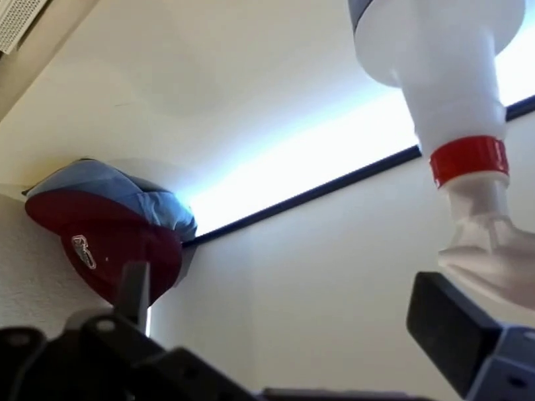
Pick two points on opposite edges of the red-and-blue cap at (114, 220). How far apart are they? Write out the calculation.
Actual span ≈ 25.9 cm
Opposite edges: (68, 165), (171, 286)
Apparent span = √((171 − 68)² + (286 − 165)²) = 159 px
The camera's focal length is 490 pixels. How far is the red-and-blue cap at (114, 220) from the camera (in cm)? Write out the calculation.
Distance = focal length × actual span ÷ apparent span = 490 × 25.9 ÷ 159 = 79.8 cm
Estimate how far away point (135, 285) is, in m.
0.137
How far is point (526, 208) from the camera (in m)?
0.473
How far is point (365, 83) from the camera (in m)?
0.550
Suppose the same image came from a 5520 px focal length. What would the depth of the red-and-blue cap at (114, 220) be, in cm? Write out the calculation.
Distance = focal length × actual span ÷ apparent span = 5520 × 25.9 ÷ 159 = 899.2 cm
